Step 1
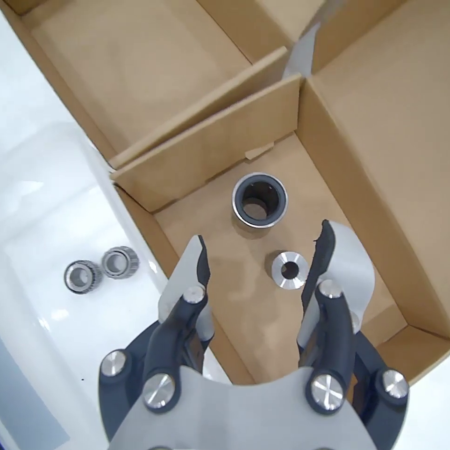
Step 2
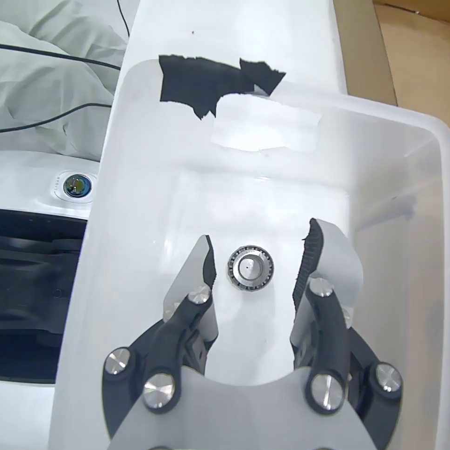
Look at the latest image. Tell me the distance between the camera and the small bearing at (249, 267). 7.6 inches.
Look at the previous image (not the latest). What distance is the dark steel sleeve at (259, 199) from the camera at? 9.6 inches.
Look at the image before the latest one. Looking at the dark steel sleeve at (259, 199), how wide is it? 1.9 inches.
